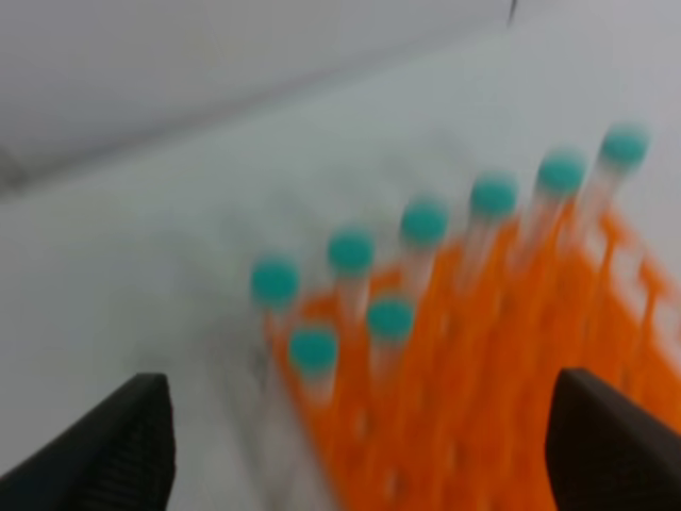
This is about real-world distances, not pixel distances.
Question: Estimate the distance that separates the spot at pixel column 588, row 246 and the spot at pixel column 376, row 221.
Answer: roughly 4.8 in

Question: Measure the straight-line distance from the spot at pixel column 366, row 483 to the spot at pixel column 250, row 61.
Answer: roughly 10.4 in

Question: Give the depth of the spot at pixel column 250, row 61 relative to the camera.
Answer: roughly 16.1 in

